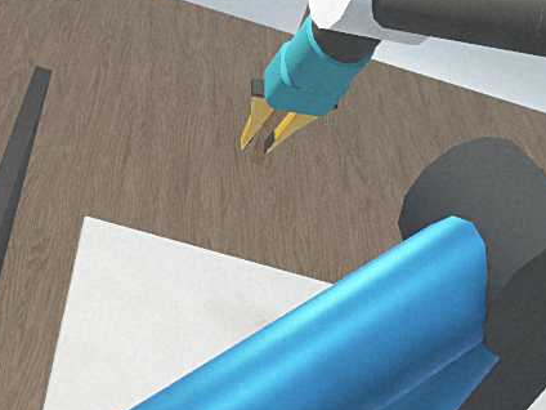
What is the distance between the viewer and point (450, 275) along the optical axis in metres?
0.495

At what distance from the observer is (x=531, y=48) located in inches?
29.60

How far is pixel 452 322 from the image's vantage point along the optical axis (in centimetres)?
49.1

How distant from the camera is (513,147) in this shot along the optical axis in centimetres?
55.2

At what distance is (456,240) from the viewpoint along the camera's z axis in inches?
19.98

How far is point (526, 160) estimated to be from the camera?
1.783 feet

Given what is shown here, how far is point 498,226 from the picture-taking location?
507mm

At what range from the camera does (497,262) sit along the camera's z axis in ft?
1.634

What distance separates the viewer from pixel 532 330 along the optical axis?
51.9 centimetres
